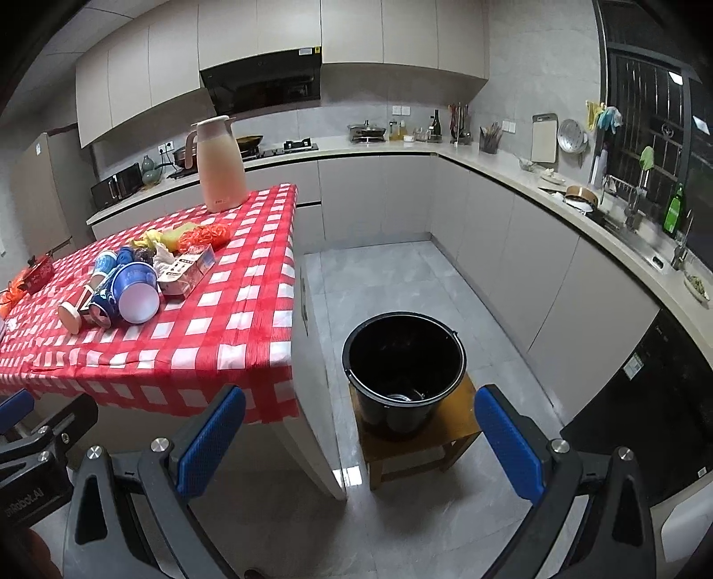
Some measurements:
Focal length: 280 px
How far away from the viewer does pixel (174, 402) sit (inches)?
About 10.7 in
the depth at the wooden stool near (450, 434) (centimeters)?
About 61.4 cm
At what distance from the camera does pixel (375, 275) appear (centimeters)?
About 190.7 cm
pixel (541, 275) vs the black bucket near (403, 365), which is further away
Pixel (541, 275)
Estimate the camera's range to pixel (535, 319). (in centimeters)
About 113.5 cm
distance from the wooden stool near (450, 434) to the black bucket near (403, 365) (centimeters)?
About 22.2 cm
